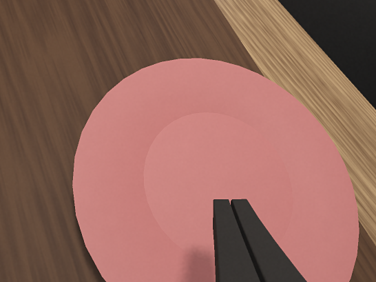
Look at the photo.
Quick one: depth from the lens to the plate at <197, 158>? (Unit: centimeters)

Close to 19.0 cm.

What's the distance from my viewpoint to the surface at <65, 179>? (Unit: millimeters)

Roughly 165 mm.

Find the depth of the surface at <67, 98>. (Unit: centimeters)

Estimated at 18.7 cm.

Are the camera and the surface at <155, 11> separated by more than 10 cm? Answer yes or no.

yes

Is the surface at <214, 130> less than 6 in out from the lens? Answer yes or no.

no

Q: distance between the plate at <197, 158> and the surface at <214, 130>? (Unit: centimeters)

Estimated: 2.6 cm.

